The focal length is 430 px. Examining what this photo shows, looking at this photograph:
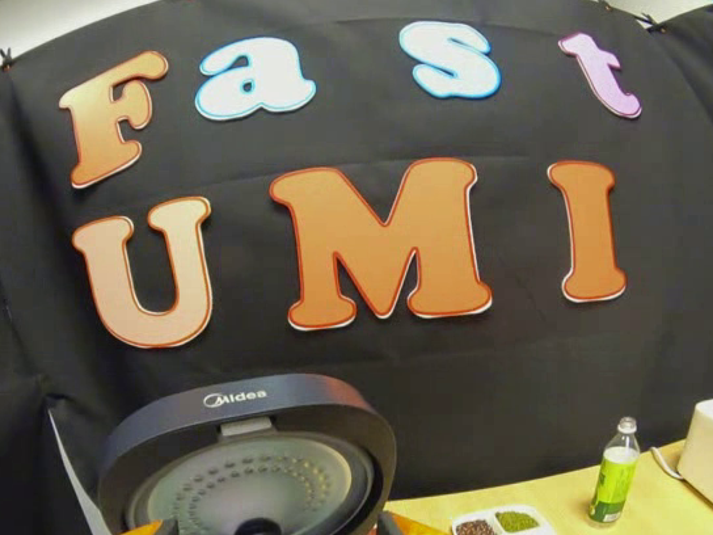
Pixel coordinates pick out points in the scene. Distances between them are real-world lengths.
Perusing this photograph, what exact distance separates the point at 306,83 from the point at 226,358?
0.624 metres

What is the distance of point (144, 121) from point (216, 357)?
57.9 cm

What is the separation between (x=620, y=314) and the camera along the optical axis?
2.324 ft

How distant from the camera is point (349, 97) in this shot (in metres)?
0.738

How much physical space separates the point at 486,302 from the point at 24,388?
3.322 feet

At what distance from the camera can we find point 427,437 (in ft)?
2.346

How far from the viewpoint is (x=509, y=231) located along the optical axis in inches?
28.50

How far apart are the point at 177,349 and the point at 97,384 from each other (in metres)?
0.283

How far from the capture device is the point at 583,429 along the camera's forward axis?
0.694m

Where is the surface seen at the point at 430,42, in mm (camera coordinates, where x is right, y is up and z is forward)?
(177, 526, 737)

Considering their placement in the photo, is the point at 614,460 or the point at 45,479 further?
the point at 45,479

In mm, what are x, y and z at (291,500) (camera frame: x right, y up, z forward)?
(-48, -222, 300)

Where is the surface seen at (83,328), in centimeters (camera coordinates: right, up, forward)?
(-61.1, -13.7, 78.8)

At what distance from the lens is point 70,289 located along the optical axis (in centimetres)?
77.8

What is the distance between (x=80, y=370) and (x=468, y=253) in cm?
88.1

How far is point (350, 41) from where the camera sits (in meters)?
0.743

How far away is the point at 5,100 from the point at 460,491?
58.54 inches

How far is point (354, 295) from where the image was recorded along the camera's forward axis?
73.1 centimetres

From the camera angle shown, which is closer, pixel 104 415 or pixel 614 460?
pixel 614 460

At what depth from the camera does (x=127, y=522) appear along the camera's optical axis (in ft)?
0.703
